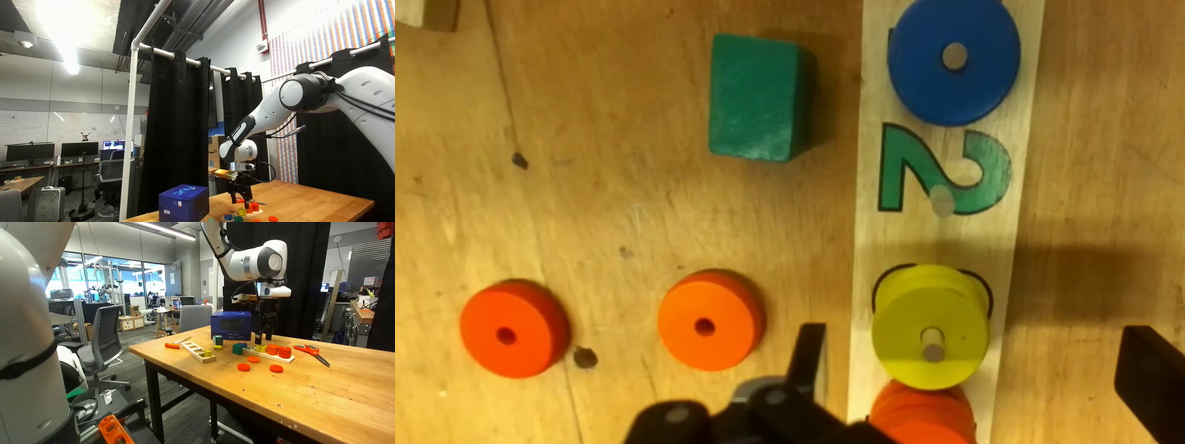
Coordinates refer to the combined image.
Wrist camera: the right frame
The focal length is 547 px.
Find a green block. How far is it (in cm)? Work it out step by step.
Location: (751, 100)
Opposite edges: (756, 159), (766, 38)
Apparent span = √((766 - 756)² + (159 - 38)²) = 121 px
Real span ≈ 3.2 cm
Distance = focal length · real span / apparent span = 547 · 3.2 / 121 = 14.5 cm
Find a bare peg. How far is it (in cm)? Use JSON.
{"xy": [942, 201], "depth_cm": 18.5}
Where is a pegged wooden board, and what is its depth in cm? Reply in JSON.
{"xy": [930, 242], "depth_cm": 19.1}
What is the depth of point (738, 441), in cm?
11.0
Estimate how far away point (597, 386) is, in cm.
21.7
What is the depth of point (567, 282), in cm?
20.4
